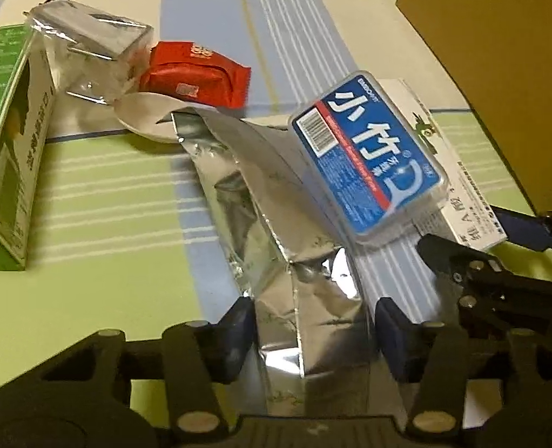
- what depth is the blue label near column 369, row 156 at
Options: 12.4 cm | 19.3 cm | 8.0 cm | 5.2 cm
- 19.3 cm
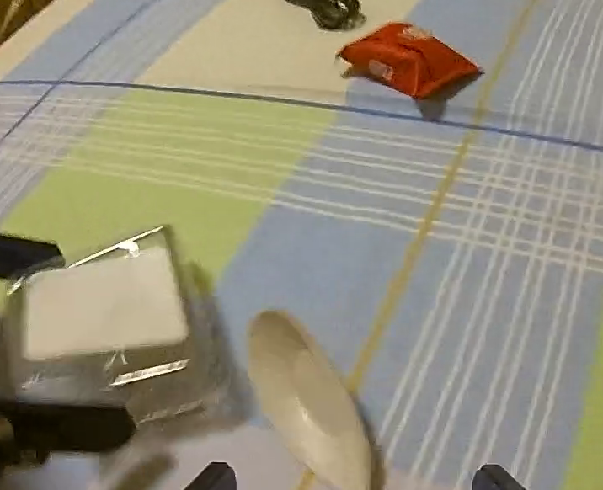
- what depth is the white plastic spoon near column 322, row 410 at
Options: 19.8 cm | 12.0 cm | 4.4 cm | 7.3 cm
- 19.8 cm
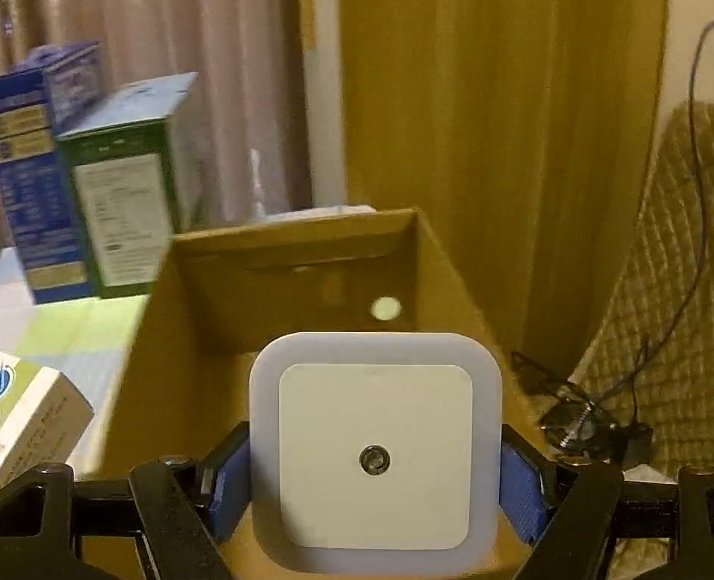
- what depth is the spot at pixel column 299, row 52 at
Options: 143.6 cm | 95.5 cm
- 143.6 cm
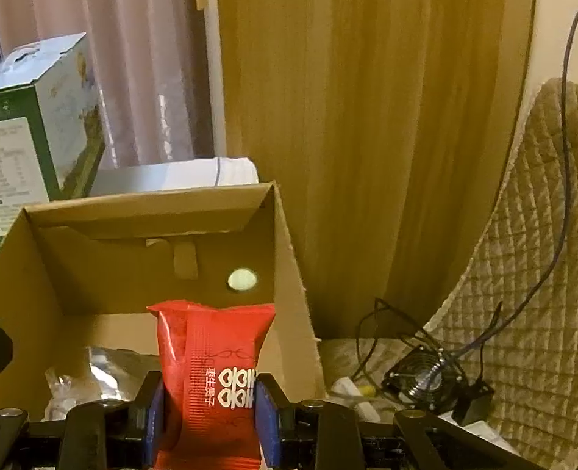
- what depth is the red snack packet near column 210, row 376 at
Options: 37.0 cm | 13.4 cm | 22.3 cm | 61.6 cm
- 13.4 cm
